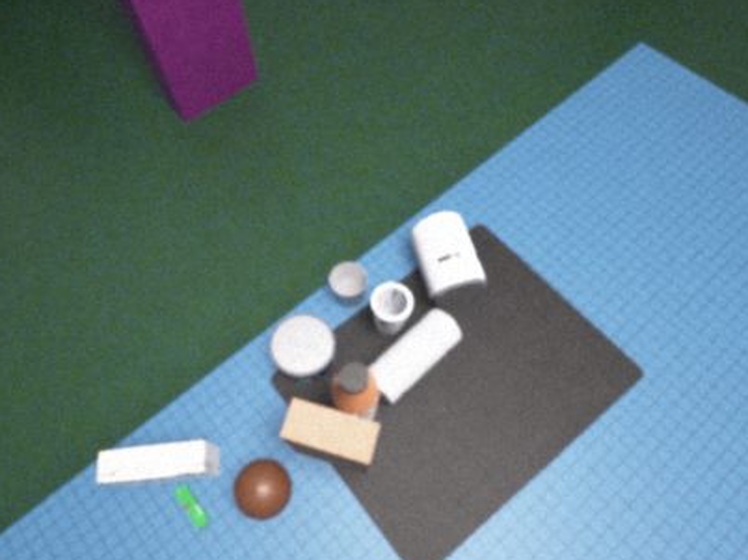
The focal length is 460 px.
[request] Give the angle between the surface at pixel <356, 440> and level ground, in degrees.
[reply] 0
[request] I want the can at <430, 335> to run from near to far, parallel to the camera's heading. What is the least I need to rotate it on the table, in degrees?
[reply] 43
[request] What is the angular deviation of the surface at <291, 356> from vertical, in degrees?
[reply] 90
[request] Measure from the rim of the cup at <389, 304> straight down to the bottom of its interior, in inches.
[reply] 3
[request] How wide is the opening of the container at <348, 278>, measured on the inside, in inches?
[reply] 2
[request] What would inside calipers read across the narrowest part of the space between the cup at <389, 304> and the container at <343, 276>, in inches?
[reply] 1
